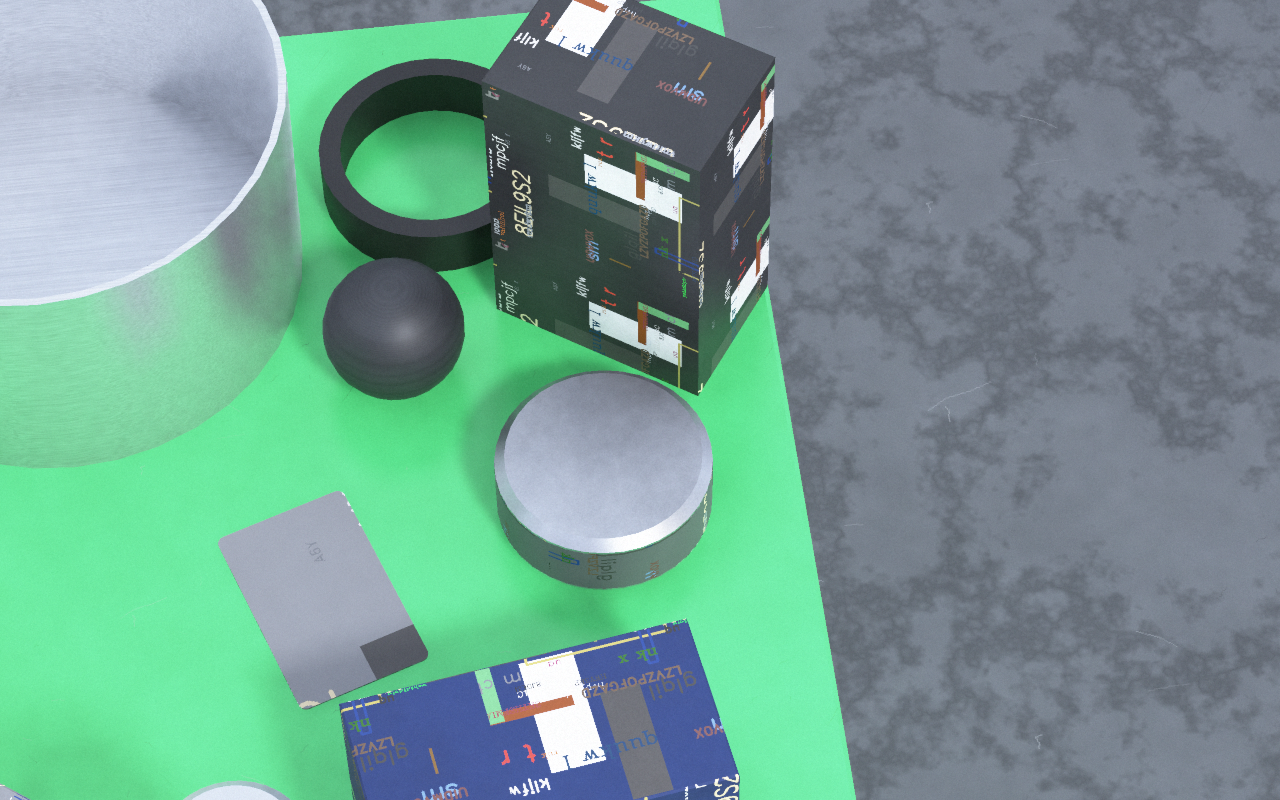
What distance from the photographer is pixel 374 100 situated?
1601mm

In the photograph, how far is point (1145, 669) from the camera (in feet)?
7.34

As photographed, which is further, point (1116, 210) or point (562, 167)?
point (1116, 210)

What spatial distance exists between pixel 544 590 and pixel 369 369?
0.11 meters

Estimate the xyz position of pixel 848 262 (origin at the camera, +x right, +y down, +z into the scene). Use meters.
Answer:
(0.131, -0.087, 2.405)

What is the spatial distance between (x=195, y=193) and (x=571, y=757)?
353 mm

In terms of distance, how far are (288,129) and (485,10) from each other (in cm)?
104.0

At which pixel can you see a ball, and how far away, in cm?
(393, 328), 149.5 cm

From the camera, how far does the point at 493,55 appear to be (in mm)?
1639

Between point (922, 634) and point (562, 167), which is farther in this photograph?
point (922, 634)

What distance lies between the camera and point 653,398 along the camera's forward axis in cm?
149.5

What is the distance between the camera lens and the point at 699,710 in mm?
1374

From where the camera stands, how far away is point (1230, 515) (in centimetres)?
229.7

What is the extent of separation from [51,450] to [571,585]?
0.21m

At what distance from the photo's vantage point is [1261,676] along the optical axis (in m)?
2.23

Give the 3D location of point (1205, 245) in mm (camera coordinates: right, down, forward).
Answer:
(357, -97, 2410)

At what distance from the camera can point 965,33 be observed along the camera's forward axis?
2509 mm

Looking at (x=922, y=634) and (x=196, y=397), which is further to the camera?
(x=922, y=634)
